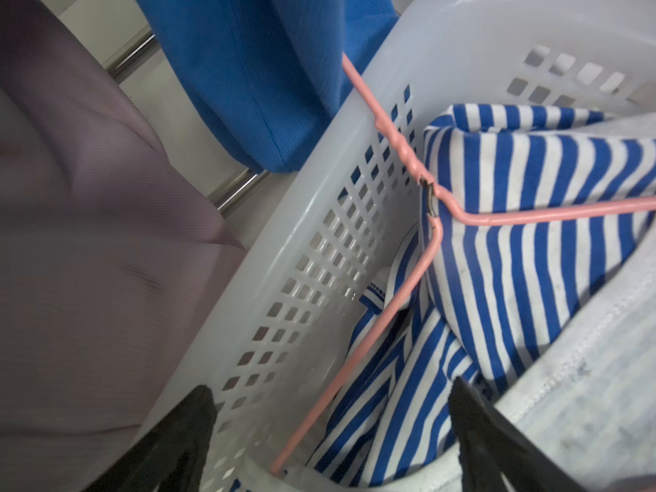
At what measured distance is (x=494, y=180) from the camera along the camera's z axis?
10.4 centimetres

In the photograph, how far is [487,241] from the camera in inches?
4.39

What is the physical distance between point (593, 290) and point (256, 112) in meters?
0.157

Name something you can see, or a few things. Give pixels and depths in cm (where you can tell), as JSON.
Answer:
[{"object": "pink hanger", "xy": [392, 306]}, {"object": "white basket", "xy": [285, 238], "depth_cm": 10.7}]

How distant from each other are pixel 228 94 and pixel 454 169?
93 millimetres

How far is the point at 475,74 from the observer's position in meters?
0.126

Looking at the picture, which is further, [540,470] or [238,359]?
[238,359]

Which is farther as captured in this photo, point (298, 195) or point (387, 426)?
point (387, 426)

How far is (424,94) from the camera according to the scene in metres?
0.128

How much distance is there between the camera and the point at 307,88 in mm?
110

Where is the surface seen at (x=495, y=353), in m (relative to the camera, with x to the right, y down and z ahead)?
(0.074, 0.044, 0.120)

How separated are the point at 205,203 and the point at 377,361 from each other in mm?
143

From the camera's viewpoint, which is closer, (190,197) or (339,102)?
(339,102)

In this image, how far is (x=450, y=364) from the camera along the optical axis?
0.422 ft

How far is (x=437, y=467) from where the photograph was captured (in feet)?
0.405

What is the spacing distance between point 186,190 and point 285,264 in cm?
10.9

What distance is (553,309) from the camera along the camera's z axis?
11.4cm

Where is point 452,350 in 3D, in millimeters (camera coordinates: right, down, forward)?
(58, 46, 129)
